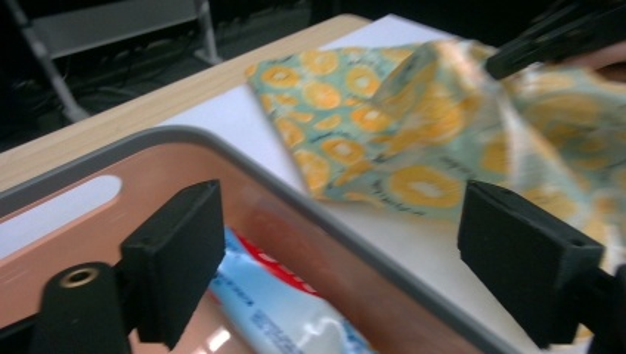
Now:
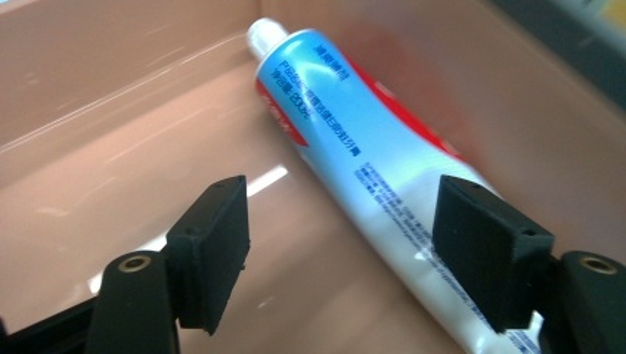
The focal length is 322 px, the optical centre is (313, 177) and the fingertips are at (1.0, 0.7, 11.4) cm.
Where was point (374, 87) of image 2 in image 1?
[259, 258]
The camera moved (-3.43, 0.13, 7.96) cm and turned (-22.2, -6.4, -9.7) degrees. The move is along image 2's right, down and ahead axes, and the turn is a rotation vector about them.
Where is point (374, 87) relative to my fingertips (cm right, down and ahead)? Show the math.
In image 1: (259, 258)
Lens distortion: small
Without the rotation = (259, 258) rotated by (22.2, 6.4, 9.7) degrees = (294, 125)
Parallax in x = 294 - 374 = -80 px
Pixels from centre = 294 - 313 = -19 px
Depth = (focal length * move right - pixels from centre * move ahead) / parallax = (322 * (-3.43) - (-19) * 7.96) / (-80) = (-1104.46 - (-151.24)) / (-80) = -953.22 / (-80) = 11.9 cm
Right of the camera = (x - centre x) * depth / focal length = (374 - 313) * 11.9 / 322 = 2.3 cm
Down from the camera = (y - centre y) * depth / focal length = (87 - 177) * 11.9 / 322 = -3.3 cm
Offset = (right, down, depth) - fingertips = (2.3, -3.3, 11.9) - (1.0, 0.7, 11.4) = (1.3, -4.0, 0.5) cm
If I closed now, would that point be between the fingertips? no
